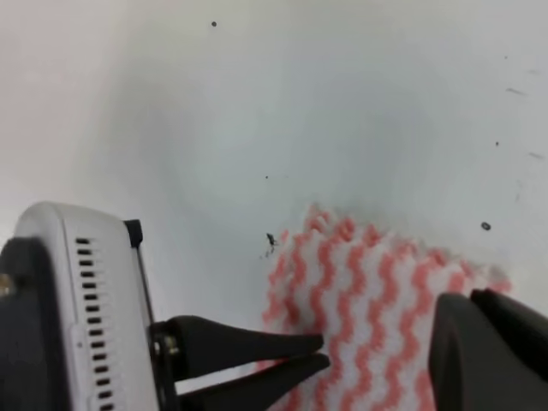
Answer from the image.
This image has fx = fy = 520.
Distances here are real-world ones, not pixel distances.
The direct distance between pixel (245, 308) and pixel (531, 127) works out to 6.1in.
The direct distance between pixel (394, 370) and pixel (85, 157) works out to 7.8in.
The direct distance between pixel (488, 225) and pixel (42, 198) works out to 9.6in.
Between pixel (531, 127) and pixel (18, 204), the lens is nearest to pixel (531, 127).
